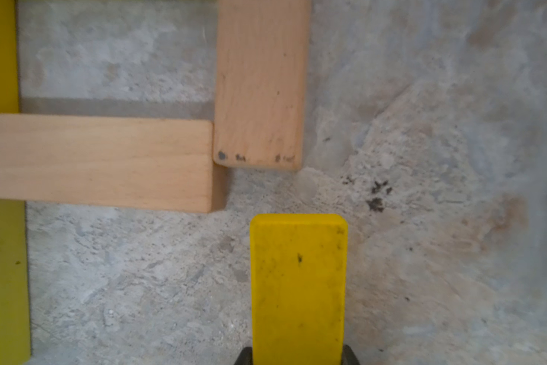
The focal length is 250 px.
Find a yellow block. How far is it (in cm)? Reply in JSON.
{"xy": [314, 279], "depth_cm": 7.5}
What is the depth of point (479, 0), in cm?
8.5
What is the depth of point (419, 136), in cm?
9.1
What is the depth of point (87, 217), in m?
0.11
